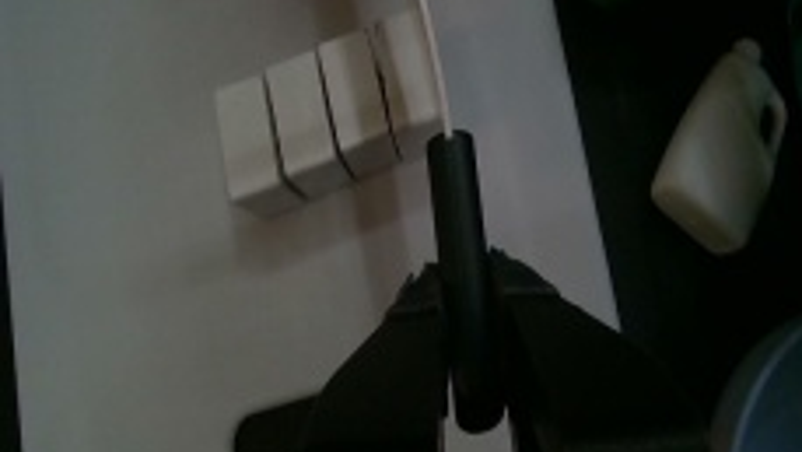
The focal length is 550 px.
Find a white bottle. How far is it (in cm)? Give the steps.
Position in the image: (716, 176)
Opposite edges: (681, 125), (771, 163)
Apparent span = √((771 − 681)² + (163 − 125)²) = 98 px
True span ≈ 3.9 cm
Depth = focal length × true span ÷ apparent span = 550 × 3.9 ÷ 98 = 21.9 cm
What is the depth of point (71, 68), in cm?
27.6
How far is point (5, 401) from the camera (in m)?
0.257
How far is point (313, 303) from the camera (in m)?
0.254
